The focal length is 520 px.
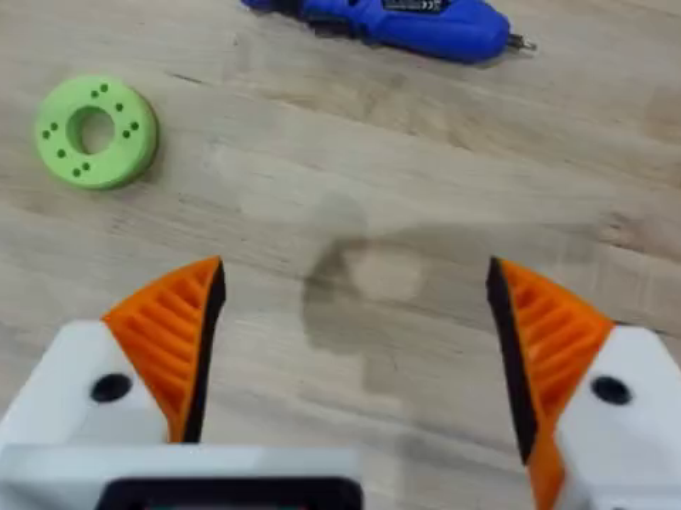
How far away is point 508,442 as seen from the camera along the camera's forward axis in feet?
1.360

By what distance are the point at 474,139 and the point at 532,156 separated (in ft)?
0.160

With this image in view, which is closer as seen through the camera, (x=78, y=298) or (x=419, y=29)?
(x=419, y=29)

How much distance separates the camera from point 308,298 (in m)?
0.421

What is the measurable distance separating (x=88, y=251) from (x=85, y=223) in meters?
0.023

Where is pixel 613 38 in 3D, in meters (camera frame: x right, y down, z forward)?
(0.220, -0.174, 0.408)

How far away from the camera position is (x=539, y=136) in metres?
0.411

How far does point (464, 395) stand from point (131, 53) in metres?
0.388

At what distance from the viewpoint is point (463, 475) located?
41.6 centimetres

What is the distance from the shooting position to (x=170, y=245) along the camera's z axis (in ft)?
1.395

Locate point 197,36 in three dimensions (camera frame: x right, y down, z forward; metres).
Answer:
(-0.116, -0.179, 0.423)

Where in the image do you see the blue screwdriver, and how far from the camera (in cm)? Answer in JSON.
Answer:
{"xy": [383, 21], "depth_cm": 37.8}

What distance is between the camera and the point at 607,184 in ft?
1.343

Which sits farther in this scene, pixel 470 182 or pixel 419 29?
pixel 470 182

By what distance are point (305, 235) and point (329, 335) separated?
83 mm

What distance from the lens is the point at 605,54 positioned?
1.341 ft

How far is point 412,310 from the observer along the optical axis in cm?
41.7
